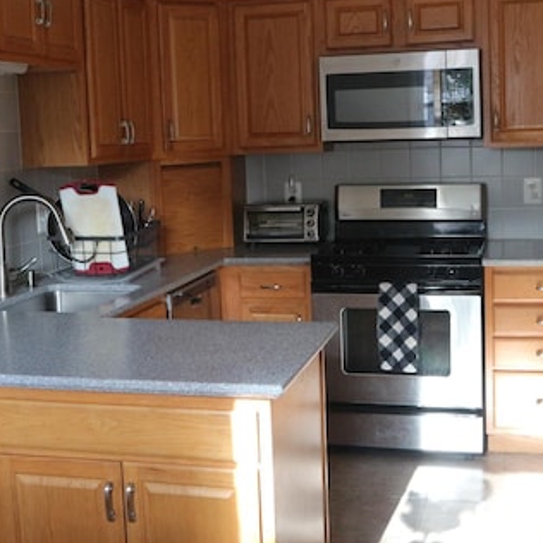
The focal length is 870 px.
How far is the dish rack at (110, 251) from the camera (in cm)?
349.2
